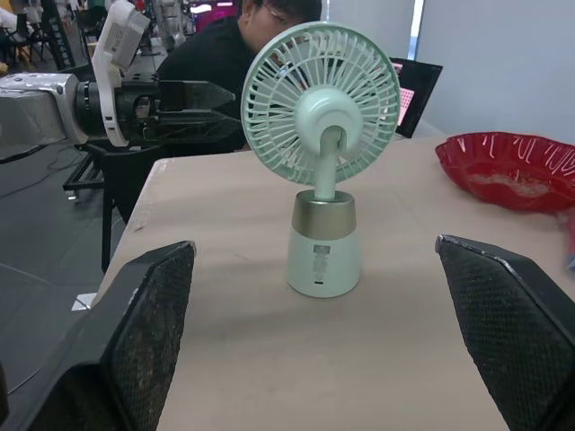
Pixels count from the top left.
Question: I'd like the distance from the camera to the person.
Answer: approximately 92.0 centimetres

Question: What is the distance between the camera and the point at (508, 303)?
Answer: approximately 7.0 centimetres

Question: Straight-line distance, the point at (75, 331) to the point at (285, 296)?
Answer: approximately 30.0 centimetres

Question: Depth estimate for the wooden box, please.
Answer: not in view

